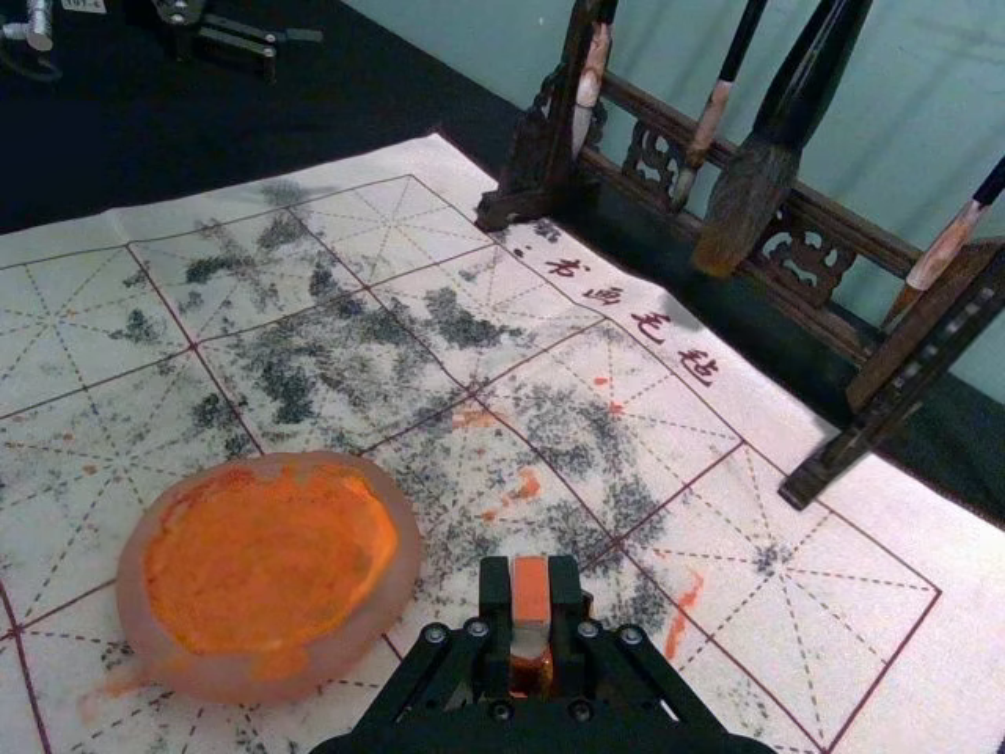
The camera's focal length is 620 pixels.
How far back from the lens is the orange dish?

20.6 cm.

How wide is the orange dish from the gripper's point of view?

9.7 cm.

